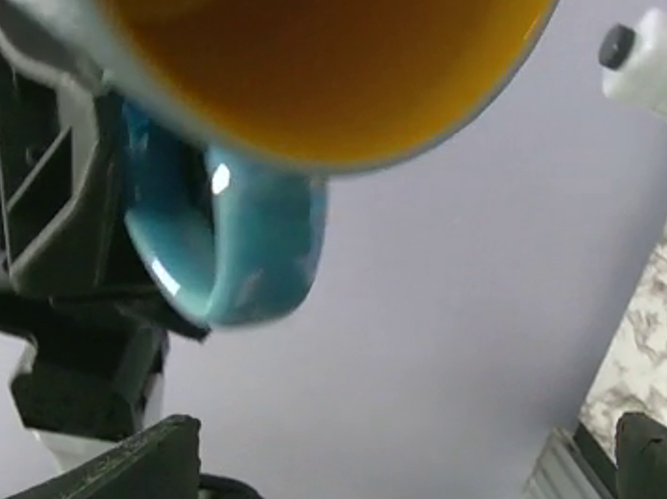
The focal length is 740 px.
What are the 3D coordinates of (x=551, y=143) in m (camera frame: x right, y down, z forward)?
(0.233, -0.113, 0.780)

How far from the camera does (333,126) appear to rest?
126 millimetres

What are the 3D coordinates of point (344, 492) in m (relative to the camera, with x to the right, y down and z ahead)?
(0.013, 0.291, 0.865)

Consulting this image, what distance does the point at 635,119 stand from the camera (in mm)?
777

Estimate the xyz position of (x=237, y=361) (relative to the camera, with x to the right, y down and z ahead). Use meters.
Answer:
(-0.104, 0.124, 0.825)

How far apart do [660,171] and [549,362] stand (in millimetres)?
250

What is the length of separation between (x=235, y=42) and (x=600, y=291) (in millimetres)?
733

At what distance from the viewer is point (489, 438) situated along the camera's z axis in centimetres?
85.5

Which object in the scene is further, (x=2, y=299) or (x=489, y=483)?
(x=489, y=483)

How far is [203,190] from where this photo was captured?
18.2 centimetres

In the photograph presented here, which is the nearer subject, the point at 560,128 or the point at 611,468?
the point at 611,468

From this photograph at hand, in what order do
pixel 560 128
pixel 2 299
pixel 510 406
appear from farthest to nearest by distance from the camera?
pixel 510 406 → pixel 560 128 → pixel 2 299

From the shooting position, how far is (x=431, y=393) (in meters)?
0.840

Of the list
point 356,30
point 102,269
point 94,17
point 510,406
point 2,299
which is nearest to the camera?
point 94,17

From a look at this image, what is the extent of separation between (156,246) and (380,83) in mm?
69

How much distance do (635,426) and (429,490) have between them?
31.18 inches

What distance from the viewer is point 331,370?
830 mm

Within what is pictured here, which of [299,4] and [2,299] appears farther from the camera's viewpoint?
[2,299]

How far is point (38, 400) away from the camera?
0.354m

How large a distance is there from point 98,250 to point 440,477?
73.9 centimetres

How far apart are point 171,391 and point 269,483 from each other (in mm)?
157

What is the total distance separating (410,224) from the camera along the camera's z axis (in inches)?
31.30

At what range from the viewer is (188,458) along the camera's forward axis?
14.2 cm
